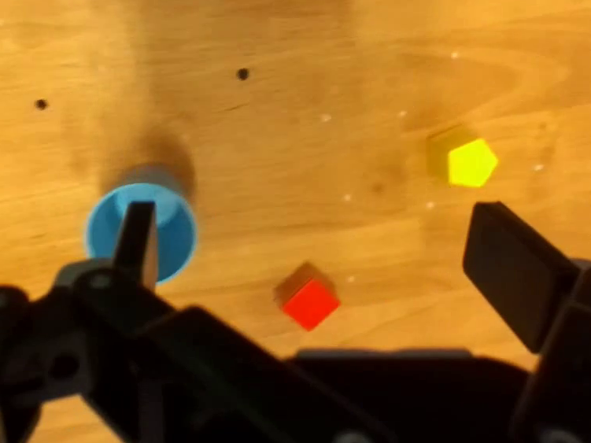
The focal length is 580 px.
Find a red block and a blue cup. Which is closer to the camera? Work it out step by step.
Red block: at (310, 303), depth ≈ 52.6 cm
Blue cup: at (176, 231), depth ≈ 47.3 cm
Comparison: 47.3 < 52.6
Closer: blue cup
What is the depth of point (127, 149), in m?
0.496
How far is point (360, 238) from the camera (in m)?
0.528
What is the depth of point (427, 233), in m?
0.529
